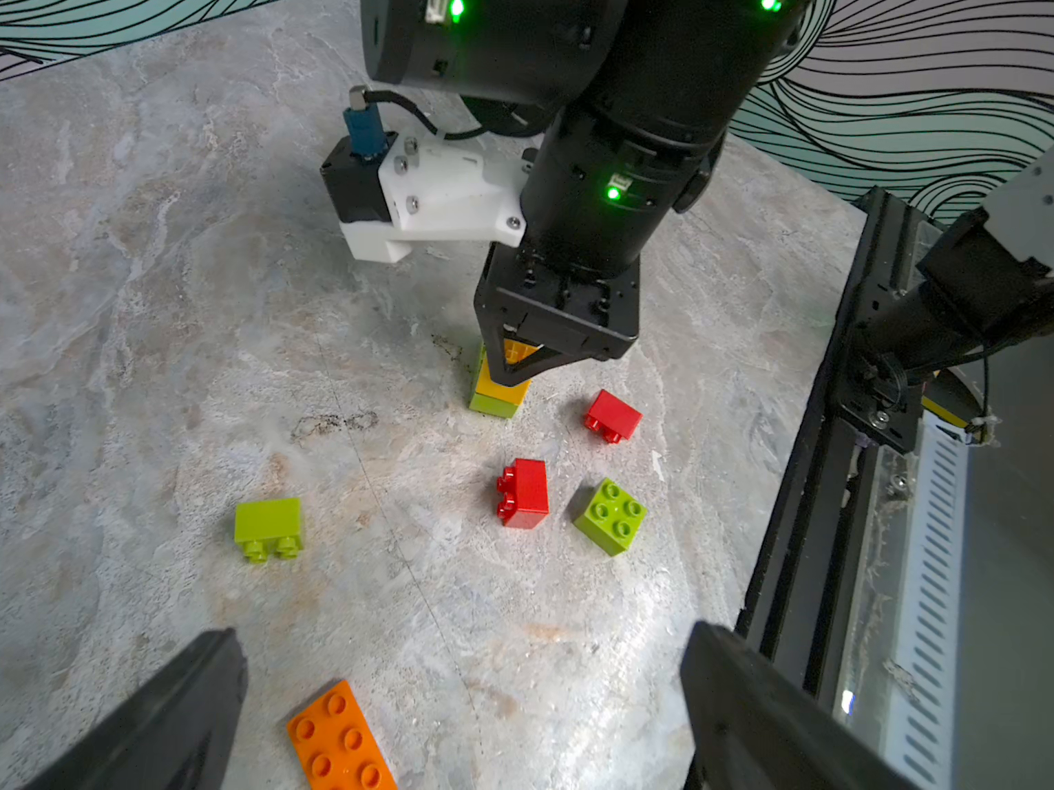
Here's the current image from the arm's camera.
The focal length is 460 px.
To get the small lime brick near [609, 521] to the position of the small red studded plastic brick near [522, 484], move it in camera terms 56mm to the left, 24mm up and 12mm back.
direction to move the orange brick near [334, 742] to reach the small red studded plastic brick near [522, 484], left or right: right
